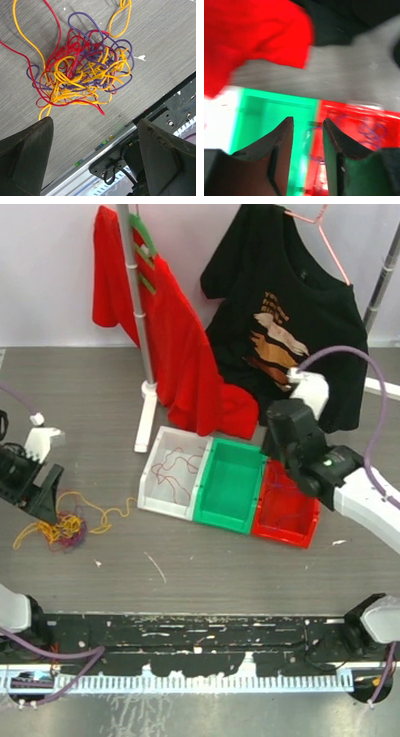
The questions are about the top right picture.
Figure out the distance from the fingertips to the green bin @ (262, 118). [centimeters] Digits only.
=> 19.7
